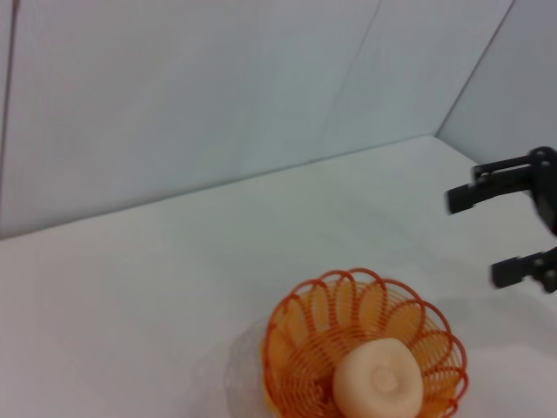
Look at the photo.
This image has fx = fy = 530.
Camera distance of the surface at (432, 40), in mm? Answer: ~688 mm.
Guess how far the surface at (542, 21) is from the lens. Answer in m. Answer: ~0.793 m.
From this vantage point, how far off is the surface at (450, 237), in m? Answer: ~0.671 m.
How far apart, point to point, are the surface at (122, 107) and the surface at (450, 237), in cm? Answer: ~44.1 cm.
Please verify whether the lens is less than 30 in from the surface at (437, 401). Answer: Yes.
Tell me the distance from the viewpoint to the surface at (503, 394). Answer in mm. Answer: ~470 mm.
